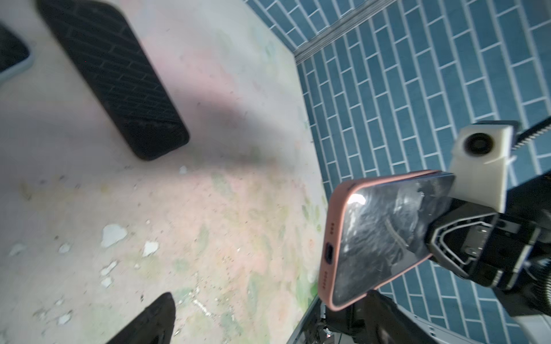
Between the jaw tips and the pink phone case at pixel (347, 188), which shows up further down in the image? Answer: the jaw tips
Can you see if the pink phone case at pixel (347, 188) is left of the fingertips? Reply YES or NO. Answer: NO
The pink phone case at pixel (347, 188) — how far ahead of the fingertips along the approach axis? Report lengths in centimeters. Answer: 2.3 centimeters
